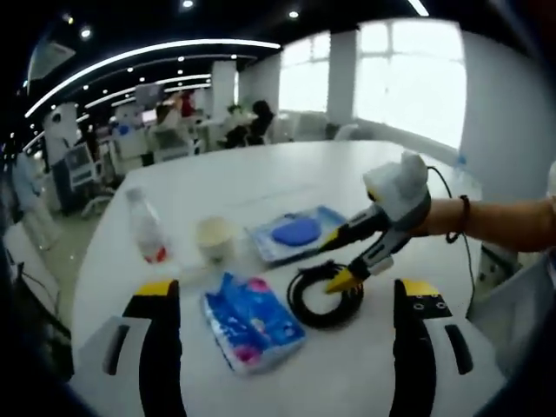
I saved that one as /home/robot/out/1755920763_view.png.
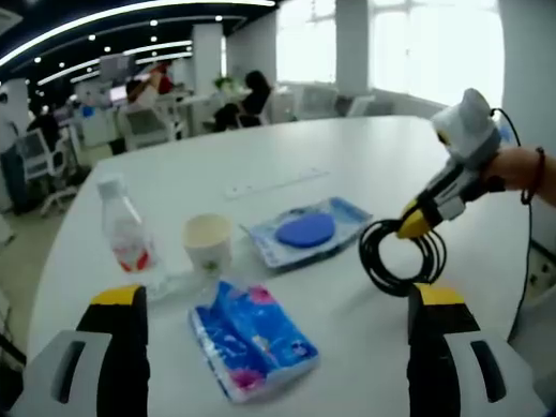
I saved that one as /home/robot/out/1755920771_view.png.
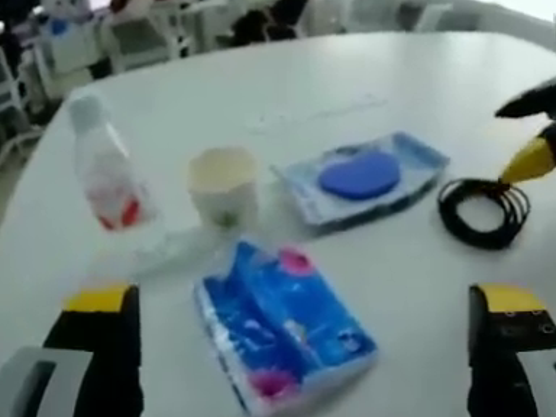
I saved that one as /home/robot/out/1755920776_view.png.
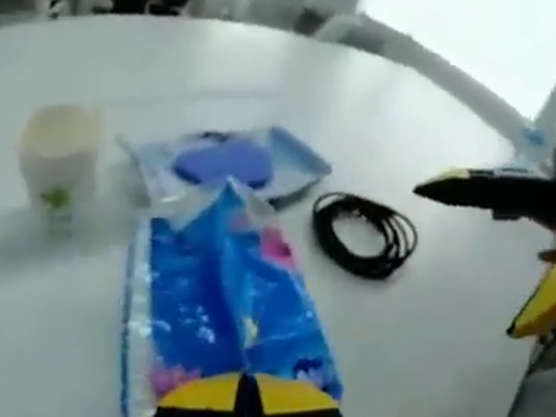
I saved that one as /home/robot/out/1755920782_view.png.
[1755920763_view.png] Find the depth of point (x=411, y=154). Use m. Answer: 0.159
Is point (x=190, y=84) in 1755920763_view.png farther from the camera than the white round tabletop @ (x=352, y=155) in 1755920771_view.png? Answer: Yes
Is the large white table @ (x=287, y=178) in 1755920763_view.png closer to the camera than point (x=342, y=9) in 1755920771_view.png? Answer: Yes
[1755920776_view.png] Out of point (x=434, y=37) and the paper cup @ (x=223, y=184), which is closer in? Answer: paper cup @ (x=223, y=184)
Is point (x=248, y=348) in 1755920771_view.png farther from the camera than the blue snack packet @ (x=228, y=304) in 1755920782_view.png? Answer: Yes
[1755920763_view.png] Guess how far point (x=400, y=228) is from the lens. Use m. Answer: 0.184
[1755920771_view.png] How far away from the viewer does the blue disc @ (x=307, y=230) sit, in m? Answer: 0.381
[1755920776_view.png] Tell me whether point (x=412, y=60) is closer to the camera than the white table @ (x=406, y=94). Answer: No
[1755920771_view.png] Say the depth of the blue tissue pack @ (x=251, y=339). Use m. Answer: 0.201
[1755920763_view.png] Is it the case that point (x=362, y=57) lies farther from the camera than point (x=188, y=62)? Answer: No
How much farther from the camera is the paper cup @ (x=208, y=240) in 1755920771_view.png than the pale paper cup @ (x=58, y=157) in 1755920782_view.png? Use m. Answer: 0.097
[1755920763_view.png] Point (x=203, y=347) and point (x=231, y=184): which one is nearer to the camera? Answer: point (x=203, y=347)
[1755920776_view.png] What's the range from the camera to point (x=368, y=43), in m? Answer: 0.908
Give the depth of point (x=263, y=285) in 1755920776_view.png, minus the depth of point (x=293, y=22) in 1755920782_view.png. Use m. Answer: -2.095
